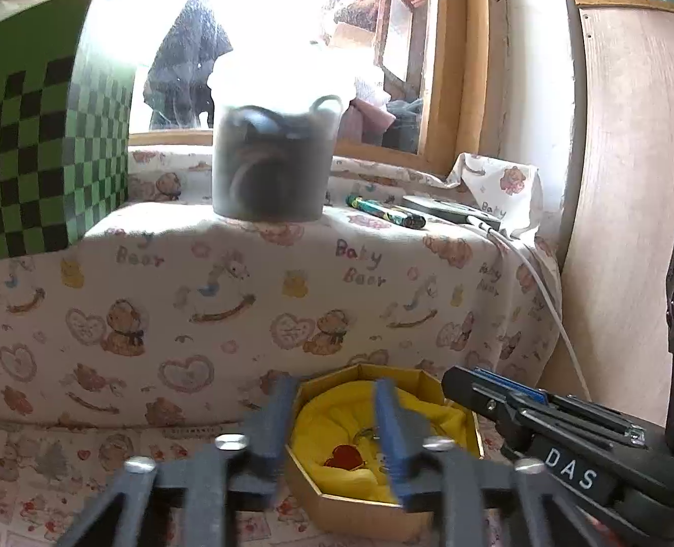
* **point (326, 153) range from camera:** 18.7 centimeters
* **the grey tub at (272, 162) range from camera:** 16.8 centimeters
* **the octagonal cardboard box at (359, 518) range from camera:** 11.7 centimeters
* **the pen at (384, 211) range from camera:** 23.4 centimeters
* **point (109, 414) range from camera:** 15.7 centimeters
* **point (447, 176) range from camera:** 37.6 centimeters
